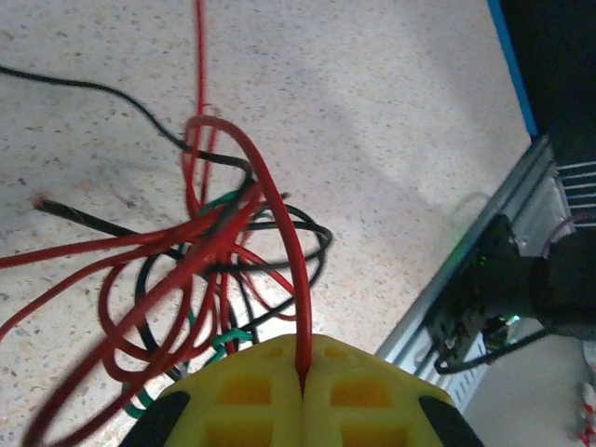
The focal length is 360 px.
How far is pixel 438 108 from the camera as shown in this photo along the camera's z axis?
1.258 feet

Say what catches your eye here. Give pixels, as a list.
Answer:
- red cable (295, 249)

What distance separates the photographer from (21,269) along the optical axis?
0.165m

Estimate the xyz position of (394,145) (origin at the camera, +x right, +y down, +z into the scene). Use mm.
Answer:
(89, -71, 334)

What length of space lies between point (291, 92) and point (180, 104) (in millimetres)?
87

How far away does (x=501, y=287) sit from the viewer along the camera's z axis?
14.04 inches

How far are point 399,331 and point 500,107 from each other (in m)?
0.340

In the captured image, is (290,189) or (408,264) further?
(408,264)

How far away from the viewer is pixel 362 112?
12.26 inches

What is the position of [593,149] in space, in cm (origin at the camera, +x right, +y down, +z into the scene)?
(43.6, -10.8, 52.8)

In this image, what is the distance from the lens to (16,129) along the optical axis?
0.549ft

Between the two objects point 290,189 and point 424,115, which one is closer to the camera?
point 290,189

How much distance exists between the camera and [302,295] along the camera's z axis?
0.233 ft

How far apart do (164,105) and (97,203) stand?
0.068 meters

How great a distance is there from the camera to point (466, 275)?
384mm

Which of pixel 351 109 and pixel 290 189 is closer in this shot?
pixel 290 189

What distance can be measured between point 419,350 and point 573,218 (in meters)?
0.446

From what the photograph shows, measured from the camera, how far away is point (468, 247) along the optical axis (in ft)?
1.306
